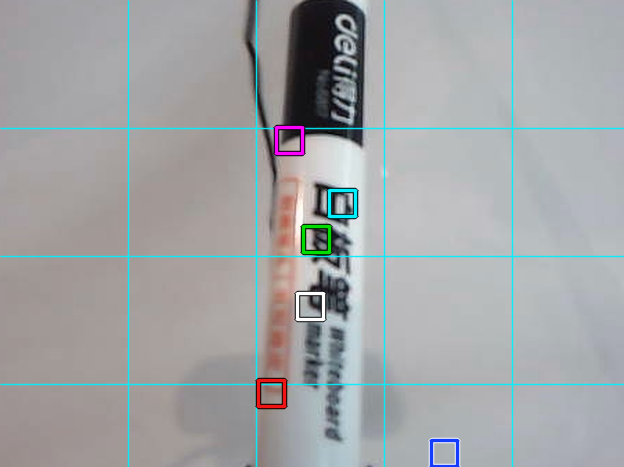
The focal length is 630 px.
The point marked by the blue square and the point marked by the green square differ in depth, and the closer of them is the point marked by the green square.
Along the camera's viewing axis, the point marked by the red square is 9.0 cm out.
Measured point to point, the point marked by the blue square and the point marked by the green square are 16.0 cm apart.
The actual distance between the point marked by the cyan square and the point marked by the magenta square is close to 1.4 cm.
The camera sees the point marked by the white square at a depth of 9.2 cm.
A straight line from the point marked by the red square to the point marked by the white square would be 1.3 cm long.
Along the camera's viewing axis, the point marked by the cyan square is 9.9 cm out.
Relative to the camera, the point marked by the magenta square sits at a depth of 10.2 cm.
